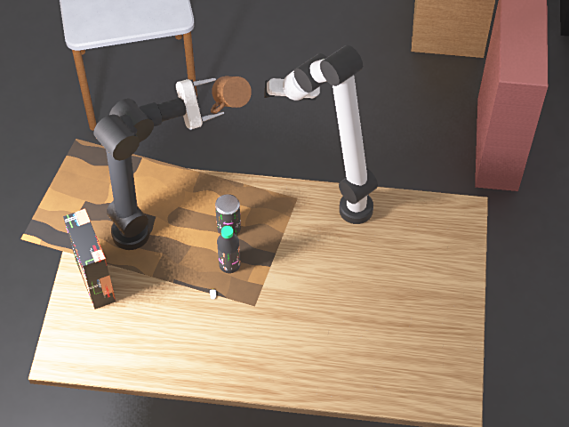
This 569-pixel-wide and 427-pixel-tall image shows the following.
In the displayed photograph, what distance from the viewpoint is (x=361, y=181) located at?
3.098 m

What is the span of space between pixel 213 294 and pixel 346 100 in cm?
63.4

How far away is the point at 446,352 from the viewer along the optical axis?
2993 millimetres

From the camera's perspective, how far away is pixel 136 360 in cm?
298.1

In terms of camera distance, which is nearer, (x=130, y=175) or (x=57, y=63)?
(x=130, y=175)

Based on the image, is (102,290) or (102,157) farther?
(102,157)

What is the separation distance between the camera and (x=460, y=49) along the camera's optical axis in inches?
174.49

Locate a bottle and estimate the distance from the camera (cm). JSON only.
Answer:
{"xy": [228, 251], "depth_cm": 303.7}

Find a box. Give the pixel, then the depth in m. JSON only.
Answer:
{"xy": [90, 259], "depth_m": 2.897}

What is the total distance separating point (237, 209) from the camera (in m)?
3.105

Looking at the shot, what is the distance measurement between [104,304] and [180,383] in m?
0.310

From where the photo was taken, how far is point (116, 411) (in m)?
3.628

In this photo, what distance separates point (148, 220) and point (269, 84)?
489 millimetres

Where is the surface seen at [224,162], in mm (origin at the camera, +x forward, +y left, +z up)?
(4178, 216, 184)

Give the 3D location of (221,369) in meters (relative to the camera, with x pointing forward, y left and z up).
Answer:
(2.966, 0.161, -0.400)

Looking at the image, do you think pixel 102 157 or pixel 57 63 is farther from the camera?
pixel 57 63

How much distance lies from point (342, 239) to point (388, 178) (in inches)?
39.00

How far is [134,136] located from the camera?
9.264 feet

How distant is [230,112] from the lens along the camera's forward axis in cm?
430.9
